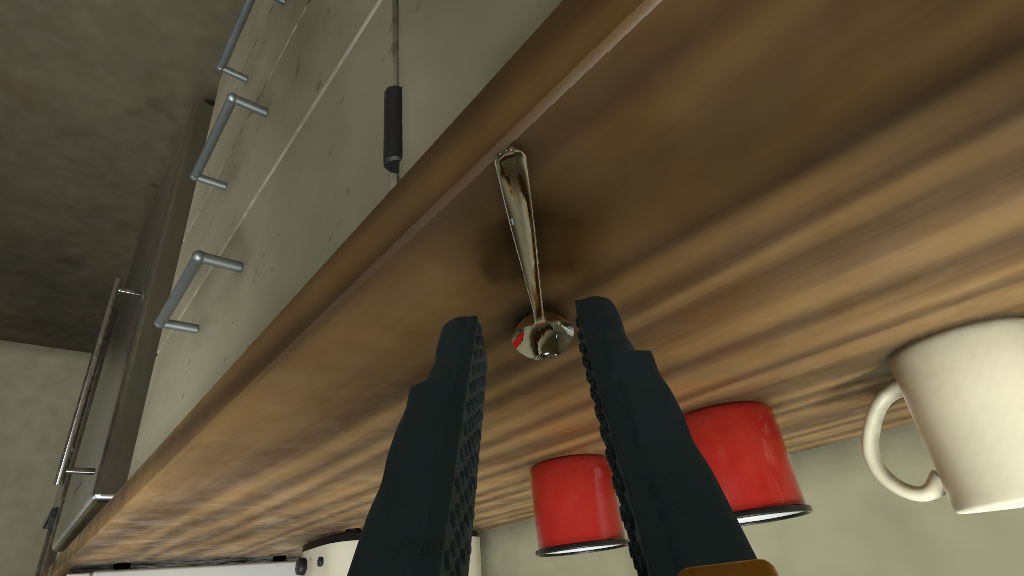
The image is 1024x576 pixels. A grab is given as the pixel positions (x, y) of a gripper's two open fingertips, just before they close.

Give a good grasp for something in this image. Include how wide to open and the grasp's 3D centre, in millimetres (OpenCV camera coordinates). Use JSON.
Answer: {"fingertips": [[491, 271], [565, 261]], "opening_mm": 28, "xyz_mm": [6, -8, 206]}

